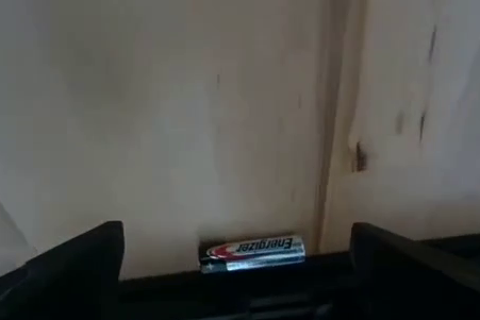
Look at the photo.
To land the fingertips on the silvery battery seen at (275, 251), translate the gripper 22 millimetres right, 36 millimetres down and 44 millimetres forward.
